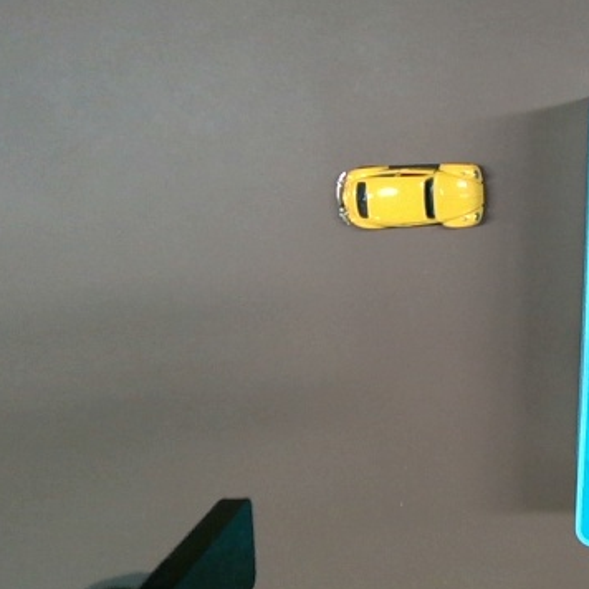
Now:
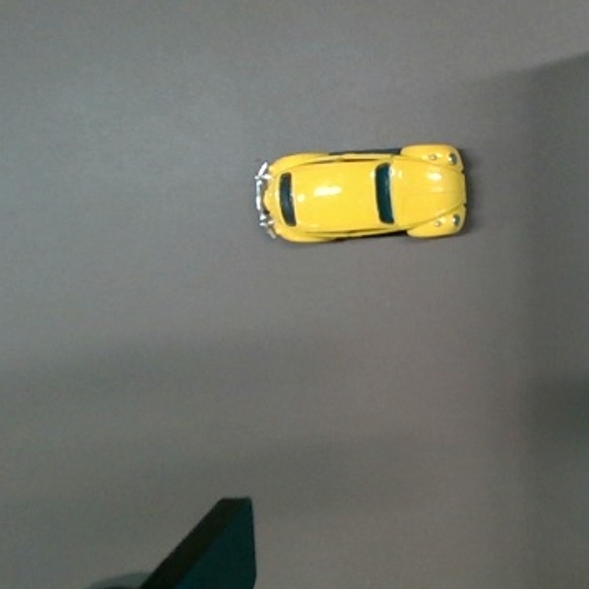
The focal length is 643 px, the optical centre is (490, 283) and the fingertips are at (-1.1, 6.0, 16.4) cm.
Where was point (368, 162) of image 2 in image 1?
[419, 177]
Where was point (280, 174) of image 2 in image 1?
[356, 182]
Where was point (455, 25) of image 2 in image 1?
[480, 78]
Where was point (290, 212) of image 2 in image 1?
[364, 209]
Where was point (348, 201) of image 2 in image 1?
[404, 203]
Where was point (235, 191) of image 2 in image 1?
[319, 190]
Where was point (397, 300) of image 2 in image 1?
[433, 270]
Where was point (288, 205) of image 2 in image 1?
[363, 204]
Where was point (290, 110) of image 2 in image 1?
[360, 132]
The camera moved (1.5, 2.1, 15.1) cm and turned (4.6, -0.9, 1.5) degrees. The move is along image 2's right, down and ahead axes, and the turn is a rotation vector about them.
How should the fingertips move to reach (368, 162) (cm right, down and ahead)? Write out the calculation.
Match in image 1: (419, 177)
Lens distortion: small
Without the rotation = (419, 177) rotated by (-4.6, 0.9, -1.5) degrees = (428, 231)
Disparity in y = 231 − 162 = 69 px
Pixels from centre = 231 − 283 = -52 px
Depth = (focal length × move down − pixels from centre × move ahead) ÷ disparity = (643 × 2.1 − (-52) × 15.1) ÷ 69 = (1350.3 − (-785.2)) ÷ 69 = 2135.5 ÷ 69 = 30.9 cm
Right of the camera = (x − centre x) × depth ÷ focal length = (368 − 490) × 30.9 ÷ 643 = -5.9 cm
Down from the camera = (y − centre y) × depth ÷ focal length = (162 − 283) × 30.9 ÷ 643 = -5.8 cm
Offset = (right, down, depth) − fingertips = (-5.9, -5.8, 30.9) − (-1.1, 6.0, 16.4) = (-4.8, -11.8, 14.5) cm
Would the fingertips close on that exact spot? no
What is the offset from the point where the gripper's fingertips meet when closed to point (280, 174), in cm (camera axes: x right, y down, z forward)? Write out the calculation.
Match in image 1: (356, 182)
Lens distortion: small
Without the rotation = (356, 182) rotated by (-4.6, 0.9, -1.5) degrees = (366, 238)
Disparity in x = 366 − 280 = 86 px
Pixels from centre = 366 − 490 = -124 px
Depth = (focal length × move right − pixels from centre × move ahead) ÷ disparity = (643 × 1.5 − (-124) × 15.1) ÷ 86 = (964.5 − (-1872.4)) ÷ 86 = 2836.9 ÷ 86 = 33.0 cm
Right of the camera = (x − centre x) × depth ÷ focal length = (280 − 490) × 33.0 ÷ 643 = -10.8 cm
Down from the camera = (y − centre y) × depth ÷ focal length = (174 − 283) × 33.0 ÷ 643 = -5.6 cm
Offset = (right, down, depth) − fingertips = (-10.8, -5.6, 33.0) − (-1.1, 6.0, 16.4) = (-9.7, -11.6, 16.6) cm
Would the fingertips close on that exact spot? no
